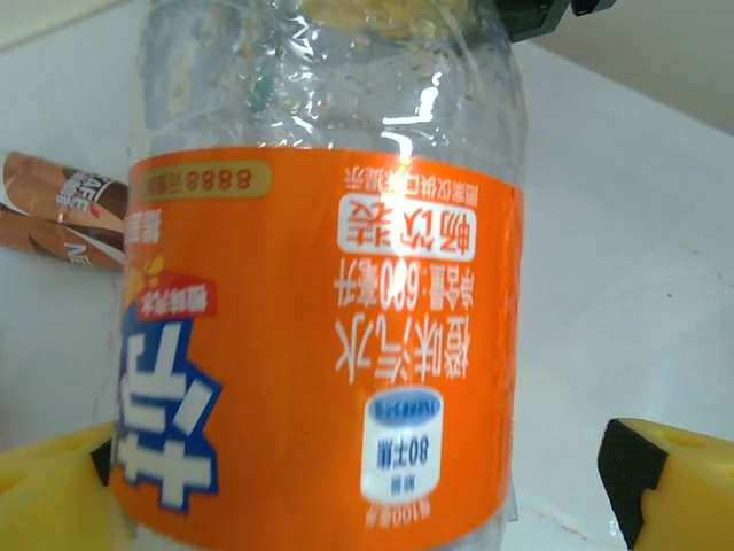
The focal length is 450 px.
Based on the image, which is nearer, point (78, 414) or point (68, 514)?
point (68, 514)

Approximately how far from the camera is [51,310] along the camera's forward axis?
0.924 ft

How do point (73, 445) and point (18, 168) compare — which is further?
point (18, 168)

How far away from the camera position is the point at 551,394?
283 millimetres

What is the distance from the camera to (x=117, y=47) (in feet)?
1.41

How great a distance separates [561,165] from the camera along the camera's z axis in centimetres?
39.8

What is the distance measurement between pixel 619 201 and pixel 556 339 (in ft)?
0.52

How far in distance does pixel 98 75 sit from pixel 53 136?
8.3cm

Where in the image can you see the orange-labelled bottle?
(321, 346)

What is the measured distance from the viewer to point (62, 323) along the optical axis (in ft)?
0.91

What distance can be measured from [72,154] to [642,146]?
500mm

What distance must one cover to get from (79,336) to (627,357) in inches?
13.95

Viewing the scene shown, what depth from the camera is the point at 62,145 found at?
14.05 inches

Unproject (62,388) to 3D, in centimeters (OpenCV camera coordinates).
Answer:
(-17.6, 6.5, 25.7)

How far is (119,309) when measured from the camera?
0.942 feet

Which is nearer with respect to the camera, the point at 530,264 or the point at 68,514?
the point at 68,514

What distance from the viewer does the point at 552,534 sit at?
240mm

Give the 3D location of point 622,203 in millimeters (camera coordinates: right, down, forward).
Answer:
(217, -60, 381)
